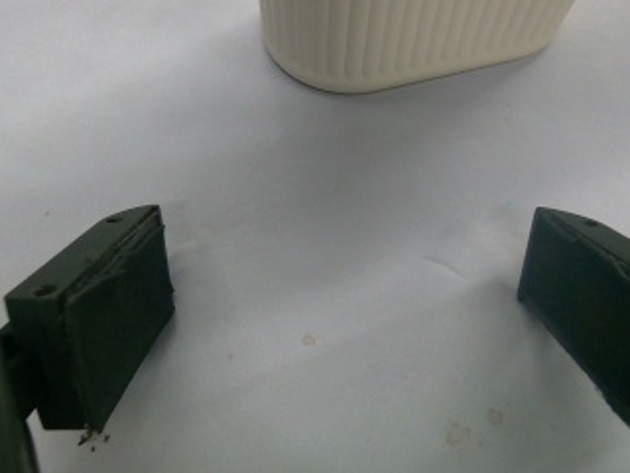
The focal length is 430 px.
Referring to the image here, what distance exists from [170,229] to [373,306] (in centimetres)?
5.4

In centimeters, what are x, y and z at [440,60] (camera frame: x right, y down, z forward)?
(3.7, -5.2, 12.4)

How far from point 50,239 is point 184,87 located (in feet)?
0.189

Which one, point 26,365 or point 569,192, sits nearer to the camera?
point 26,365

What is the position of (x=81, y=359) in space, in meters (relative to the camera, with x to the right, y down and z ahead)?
(-0.035, 0.018, 0.064)

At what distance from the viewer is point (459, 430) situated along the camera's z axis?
0.293 feet

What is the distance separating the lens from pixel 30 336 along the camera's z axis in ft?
0.202

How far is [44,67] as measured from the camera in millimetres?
133

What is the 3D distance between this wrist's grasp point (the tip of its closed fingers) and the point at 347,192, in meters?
0.014

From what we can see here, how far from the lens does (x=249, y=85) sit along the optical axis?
0.428 ft

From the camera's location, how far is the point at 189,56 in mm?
136

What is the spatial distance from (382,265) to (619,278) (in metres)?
0.050

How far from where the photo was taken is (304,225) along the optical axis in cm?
11.0

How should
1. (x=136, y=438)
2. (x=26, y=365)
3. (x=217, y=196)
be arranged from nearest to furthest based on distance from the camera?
(x=26, y=365) → (x=136, y=438) → (x=217, y=196)

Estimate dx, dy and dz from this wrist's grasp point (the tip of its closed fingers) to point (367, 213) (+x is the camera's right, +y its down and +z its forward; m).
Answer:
(0.003, -0.008, 0.000)

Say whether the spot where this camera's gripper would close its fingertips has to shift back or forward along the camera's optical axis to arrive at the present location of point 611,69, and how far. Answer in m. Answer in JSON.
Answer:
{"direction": "forward", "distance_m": 0.023}

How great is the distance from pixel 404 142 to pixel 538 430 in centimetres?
7.8

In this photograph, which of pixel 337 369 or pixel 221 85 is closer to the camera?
pixel 337 369

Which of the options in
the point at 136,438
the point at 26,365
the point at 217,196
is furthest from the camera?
the point at 217,196

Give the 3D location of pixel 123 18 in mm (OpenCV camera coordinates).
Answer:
(-64, -73, 143)

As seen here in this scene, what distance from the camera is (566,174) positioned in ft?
0.384

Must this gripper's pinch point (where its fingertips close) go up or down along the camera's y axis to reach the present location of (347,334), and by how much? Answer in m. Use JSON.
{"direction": "down", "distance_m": 0.020}

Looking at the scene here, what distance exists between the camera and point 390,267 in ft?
0.345

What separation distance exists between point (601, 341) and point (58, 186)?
12.9 cm

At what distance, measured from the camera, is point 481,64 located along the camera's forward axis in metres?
0.131

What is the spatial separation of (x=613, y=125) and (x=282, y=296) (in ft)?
0.359

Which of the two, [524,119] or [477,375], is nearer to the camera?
[477,375]
